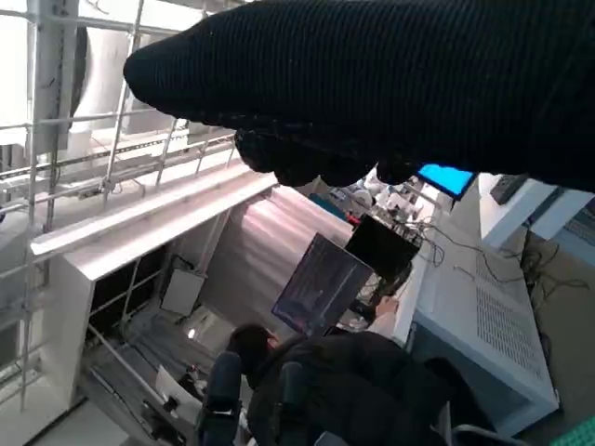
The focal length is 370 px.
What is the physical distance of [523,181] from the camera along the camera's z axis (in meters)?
1.104

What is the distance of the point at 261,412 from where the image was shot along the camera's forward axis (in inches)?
53.85

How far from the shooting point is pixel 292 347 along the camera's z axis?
4.513ft

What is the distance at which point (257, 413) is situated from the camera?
1.388 meters

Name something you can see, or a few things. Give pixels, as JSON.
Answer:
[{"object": "glove", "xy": [390, 84]}]

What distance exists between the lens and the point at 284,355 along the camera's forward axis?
141.5 cm
